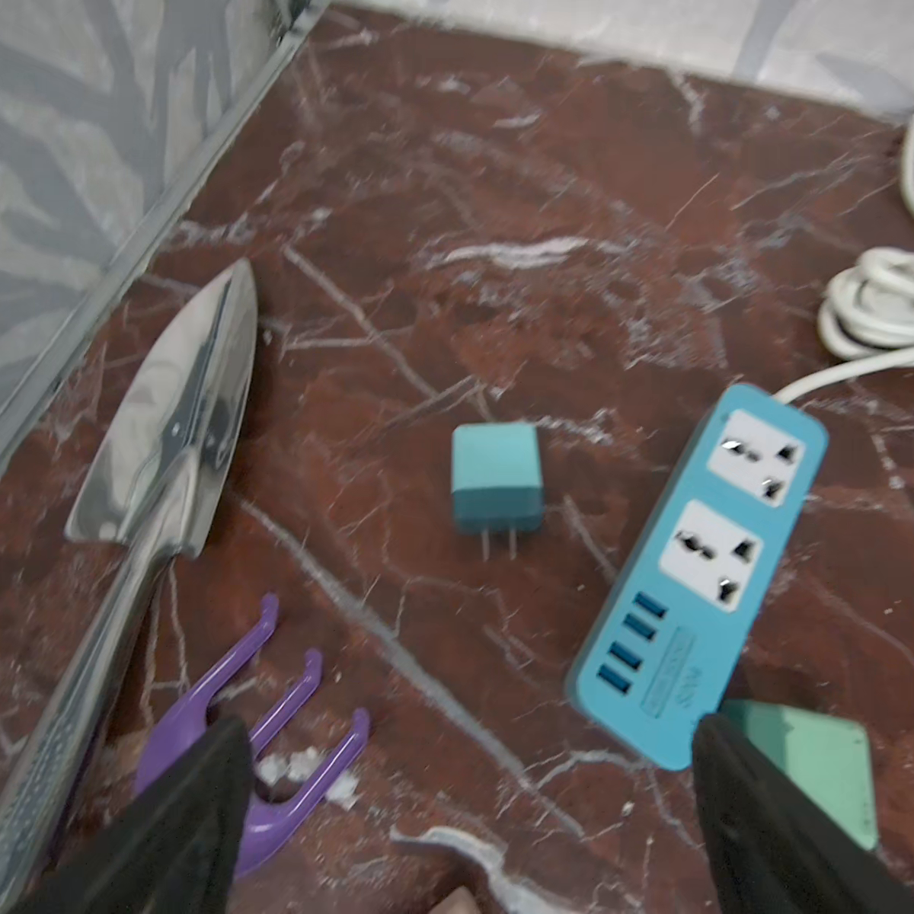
For the teal plug versus the blue power strip in the camera frame, the vertical direction is up.
Horizontal move in the image needed to bring the teal plug to the blue power strip: right.
